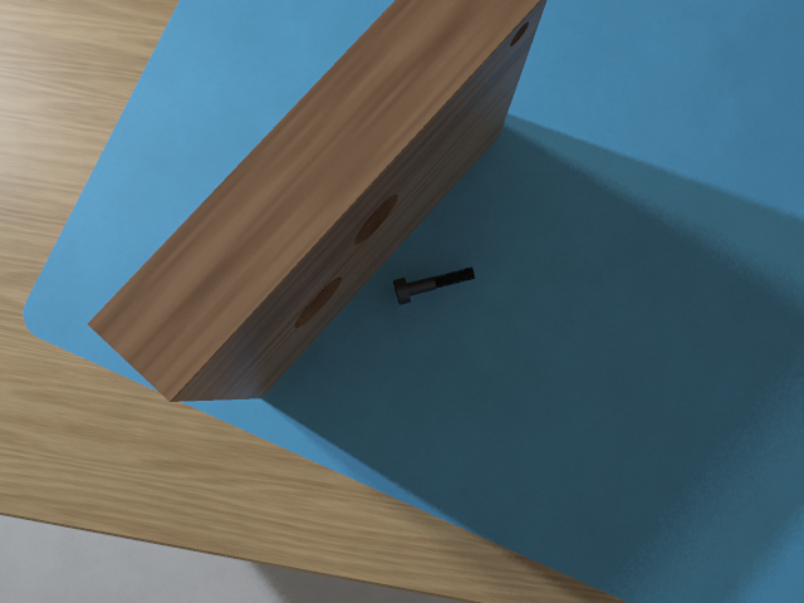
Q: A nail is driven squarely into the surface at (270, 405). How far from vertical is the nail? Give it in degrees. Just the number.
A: 0
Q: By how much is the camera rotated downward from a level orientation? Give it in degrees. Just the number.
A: 82
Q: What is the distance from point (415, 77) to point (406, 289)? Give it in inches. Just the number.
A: 6
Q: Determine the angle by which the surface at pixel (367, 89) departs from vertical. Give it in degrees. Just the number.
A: 90
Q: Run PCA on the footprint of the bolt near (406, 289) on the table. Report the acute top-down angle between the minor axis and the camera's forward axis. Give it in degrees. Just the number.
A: 15
